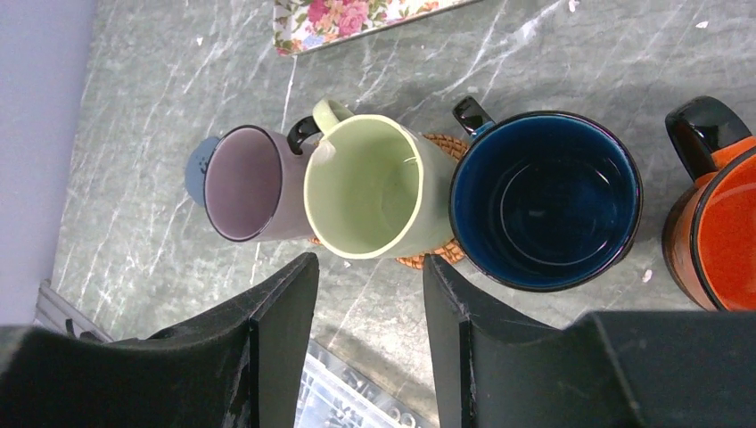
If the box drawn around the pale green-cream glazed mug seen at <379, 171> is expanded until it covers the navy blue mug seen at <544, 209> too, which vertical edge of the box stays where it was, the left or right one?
left
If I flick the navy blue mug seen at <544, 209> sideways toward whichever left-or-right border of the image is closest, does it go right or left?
right
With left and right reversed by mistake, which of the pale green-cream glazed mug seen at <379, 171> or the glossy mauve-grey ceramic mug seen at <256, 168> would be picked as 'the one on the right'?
the glossy mauve-grey ceramic mug
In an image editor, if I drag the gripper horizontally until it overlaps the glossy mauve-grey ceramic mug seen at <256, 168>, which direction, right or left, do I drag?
left
